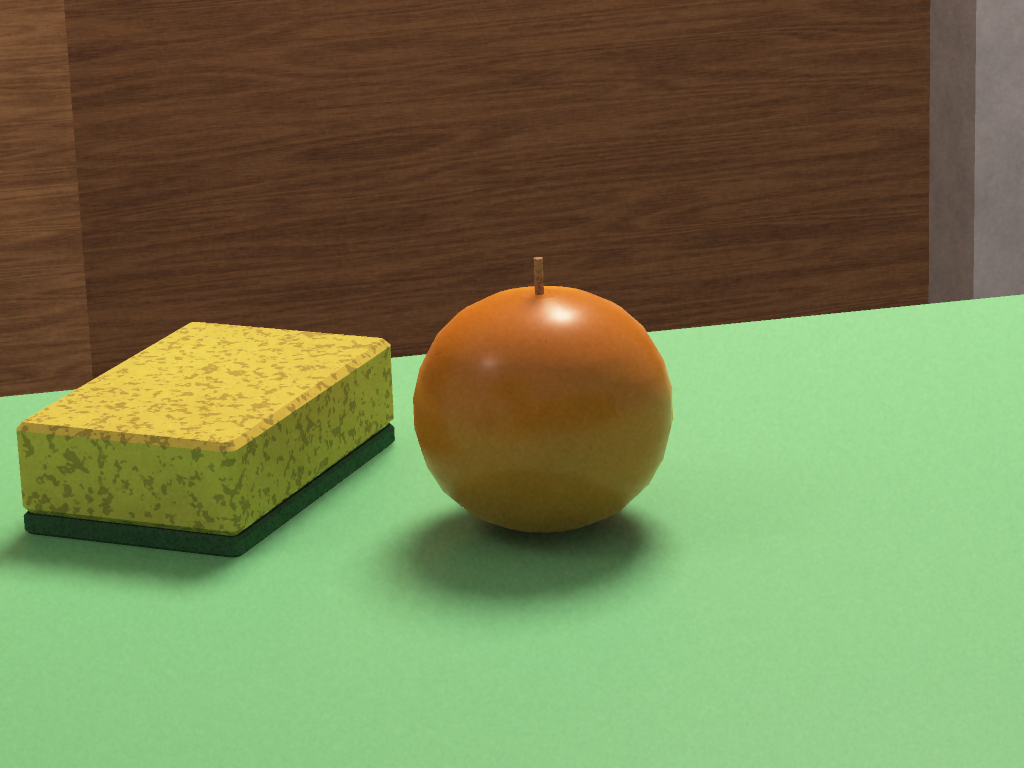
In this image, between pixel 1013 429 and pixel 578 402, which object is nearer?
pixel 578 402

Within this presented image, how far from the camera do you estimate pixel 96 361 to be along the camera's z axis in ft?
10.211

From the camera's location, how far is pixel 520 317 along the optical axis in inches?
34.20

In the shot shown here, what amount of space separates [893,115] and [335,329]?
2.034 feet

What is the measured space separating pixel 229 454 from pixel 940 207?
249.2 cm

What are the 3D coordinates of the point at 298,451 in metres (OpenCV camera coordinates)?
(-0.061, 0.019, 0.910)

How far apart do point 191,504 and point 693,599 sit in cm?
14.4

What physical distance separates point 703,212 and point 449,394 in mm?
2409

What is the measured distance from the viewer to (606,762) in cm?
74.4

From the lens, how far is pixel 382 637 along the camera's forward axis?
2.700 feet

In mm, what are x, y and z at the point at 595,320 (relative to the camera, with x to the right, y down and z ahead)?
(23, -17, 871)

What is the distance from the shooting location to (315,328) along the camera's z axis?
124.81 inches

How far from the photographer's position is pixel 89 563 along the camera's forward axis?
88.2 centimetres

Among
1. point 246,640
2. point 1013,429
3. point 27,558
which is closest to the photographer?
point 246,640

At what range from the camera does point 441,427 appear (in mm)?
870

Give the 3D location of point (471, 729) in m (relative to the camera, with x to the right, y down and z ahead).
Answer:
(-0.010, 0.083, 0.765)

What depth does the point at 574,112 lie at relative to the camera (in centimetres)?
318.8

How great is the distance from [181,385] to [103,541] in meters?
0.055

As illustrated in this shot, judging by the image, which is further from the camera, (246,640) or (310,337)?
(310,337)

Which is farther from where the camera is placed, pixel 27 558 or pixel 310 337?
pixel 310 337

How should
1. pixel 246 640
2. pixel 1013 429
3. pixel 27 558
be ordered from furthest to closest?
1. pixel 1013 429
2. pixel 27 558
3. pixel 246 640

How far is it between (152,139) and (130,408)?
7.177 ft

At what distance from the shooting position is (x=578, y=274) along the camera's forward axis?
3.238 m
